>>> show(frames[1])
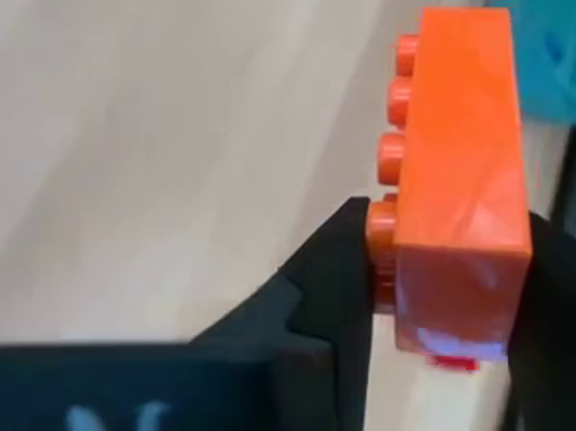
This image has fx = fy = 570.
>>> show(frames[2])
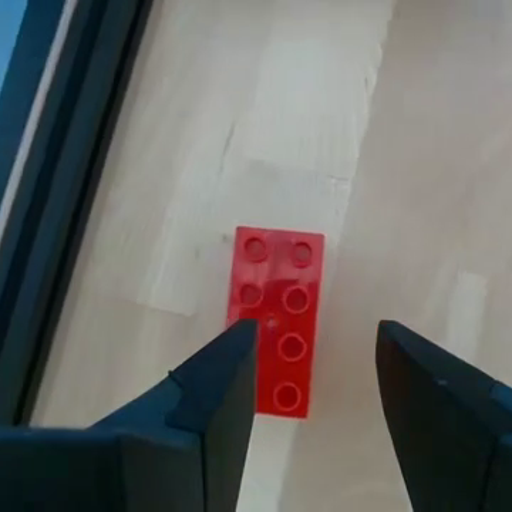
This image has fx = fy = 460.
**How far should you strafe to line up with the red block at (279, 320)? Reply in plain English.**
The lateral offset of the red block at (279, 320) from the gripper fingertips is 0.4 in left.

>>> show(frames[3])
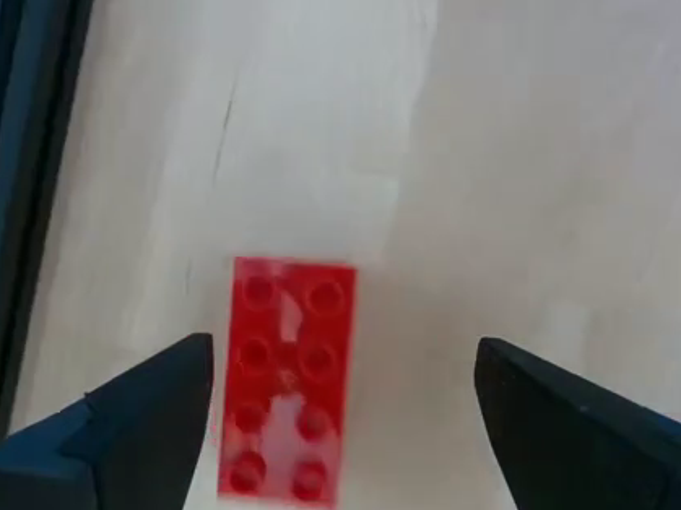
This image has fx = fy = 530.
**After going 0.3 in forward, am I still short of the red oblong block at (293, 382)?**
yes

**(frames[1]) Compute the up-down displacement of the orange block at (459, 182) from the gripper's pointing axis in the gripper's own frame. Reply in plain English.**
In the gripper's frame, the orange block at (459, 182) sits relative to its pointing line, up or down, at 0.8 in up.

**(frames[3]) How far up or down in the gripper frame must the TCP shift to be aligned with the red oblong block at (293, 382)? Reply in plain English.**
In the gripper's own frame, the red oblong block at (293, 382)'s up/down displacement from the approach line is 0.7 in down.

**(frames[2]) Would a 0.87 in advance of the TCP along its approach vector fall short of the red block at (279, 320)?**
yes

